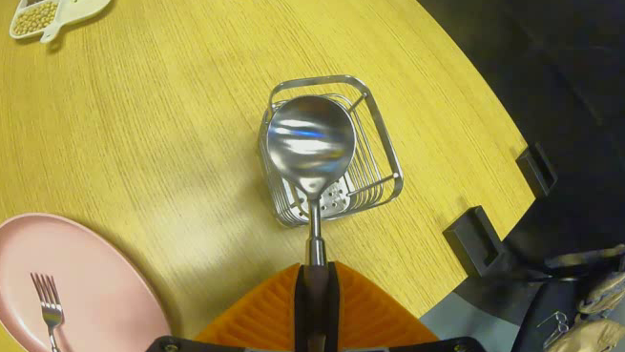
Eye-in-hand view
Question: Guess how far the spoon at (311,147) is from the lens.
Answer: Approximately 14.8 cm.

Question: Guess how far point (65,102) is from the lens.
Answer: Approximately 24.1 cm.

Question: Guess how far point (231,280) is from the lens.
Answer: Approximately 24.5 cm.

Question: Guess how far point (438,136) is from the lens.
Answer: Approximately 34.5 cm.

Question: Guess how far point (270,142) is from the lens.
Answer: Approximately 14.8 cm.

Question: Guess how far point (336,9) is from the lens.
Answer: Approximately 37.2 cm.

